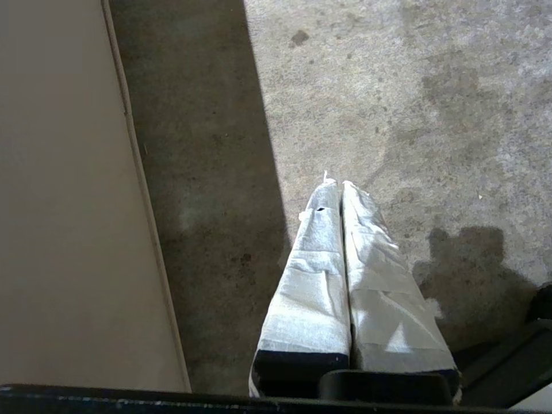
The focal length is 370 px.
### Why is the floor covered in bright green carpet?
It is not; the floor is bare, greyish and stained.

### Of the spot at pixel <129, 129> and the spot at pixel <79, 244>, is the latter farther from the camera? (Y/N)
N

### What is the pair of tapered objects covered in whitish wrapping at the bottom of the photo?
They are the two fingers of the gripper.

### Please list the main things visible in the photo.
Gripper fingers, a stained floor, a pale panel, shadows

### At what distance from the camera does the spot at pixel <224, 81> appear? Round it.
Approximately 56 cm

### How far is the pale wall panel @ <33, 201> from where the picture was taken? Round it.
Approximately 24 cm

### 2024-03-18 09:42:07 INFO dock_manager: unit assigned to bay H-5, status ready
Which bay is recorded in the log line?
Bay H-5

